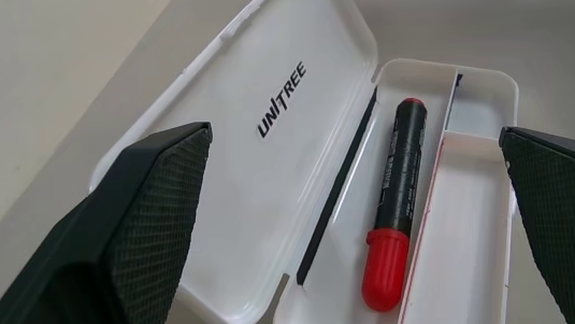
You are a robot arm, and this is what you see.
### need width of the red marker
Use a full sentence.
The real width of the red marker is roughly 17 mm.

